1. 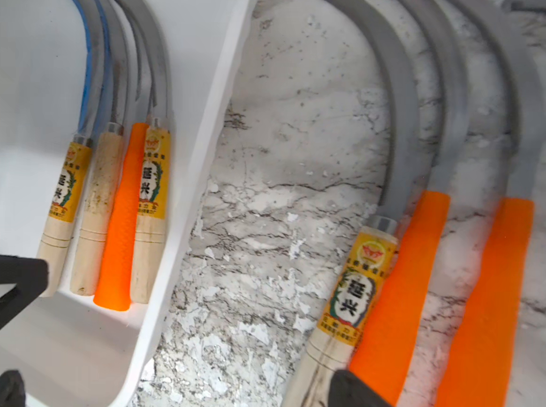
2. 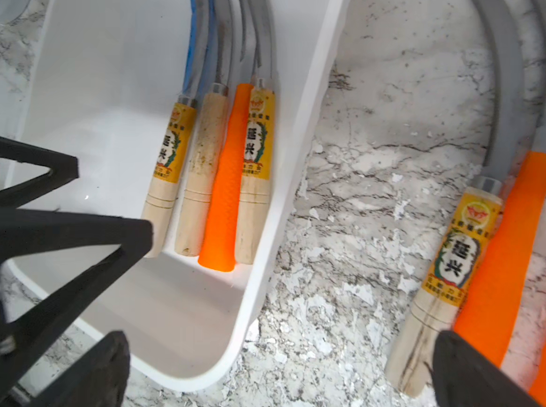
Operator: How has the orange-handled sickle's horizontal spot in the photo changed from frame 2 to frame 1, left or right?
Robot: left
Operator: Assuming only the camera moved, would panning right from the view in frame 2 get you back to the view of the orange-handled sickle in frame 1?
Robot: yes
